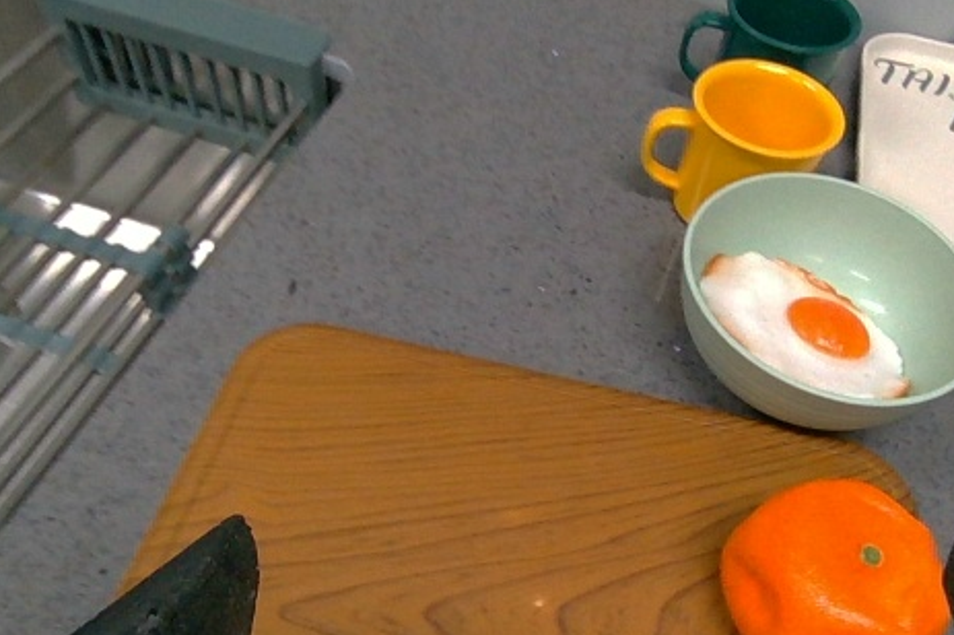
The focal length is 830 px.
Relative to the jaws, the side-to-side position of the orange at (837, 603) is 9.0 cm right.
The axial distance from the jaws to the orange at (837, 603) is 11.1 cm.
